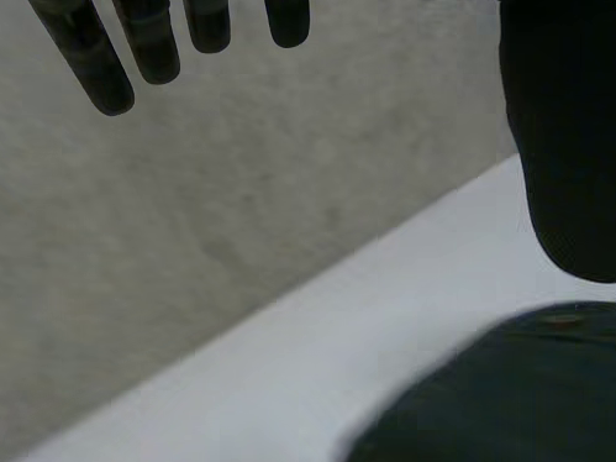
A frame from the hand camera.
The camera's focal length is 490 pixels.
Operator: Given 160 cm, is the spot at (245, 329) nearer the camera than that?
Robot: yes
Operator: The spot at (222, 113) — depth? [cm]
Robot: ~66.2 cm
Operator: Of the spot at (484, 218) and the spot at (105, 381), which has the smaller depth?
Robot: the spot at (105, 381)
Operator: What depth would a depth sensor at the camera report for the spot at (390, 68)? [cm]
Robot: ~79.8 cm
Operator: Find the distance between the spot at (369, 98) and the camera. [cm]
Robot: ~77.9 cm
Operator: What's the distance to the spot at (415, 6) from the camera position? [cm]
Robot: ~81.8 cm
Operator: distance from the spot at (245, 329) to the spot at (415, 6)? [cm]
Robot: ~60.4 cm
